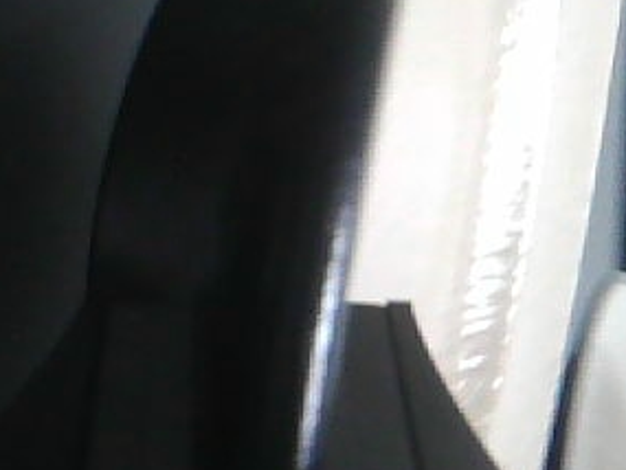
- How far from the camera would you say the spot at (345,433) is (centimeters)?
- It's 8.3 cm away.
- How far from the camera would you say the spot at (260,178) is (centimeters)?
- It's 8.5 cm away.
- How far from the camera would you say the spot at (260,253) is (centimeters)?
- It's 8.3 cm away.
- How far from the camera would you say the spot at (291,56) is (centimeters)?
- It's 8.5 cm away.
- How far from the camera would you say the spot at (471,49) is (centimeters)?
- It's 20.3 cm away.
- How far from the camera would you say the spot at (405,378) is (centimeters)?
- It's 9.0 cm away.
